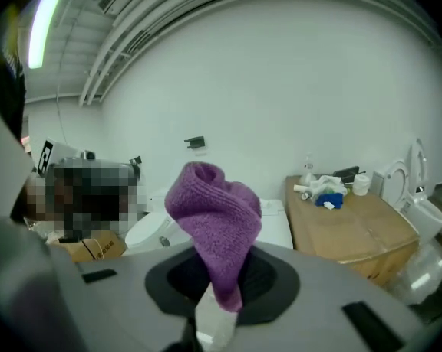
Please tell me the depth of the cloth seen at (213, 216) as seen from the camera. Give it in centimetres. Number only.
7.4

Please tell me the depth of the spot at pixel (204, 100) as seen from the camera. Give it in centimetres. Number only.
96.4

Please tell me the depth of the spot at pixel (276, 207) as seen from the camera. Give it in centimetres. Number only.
79.1

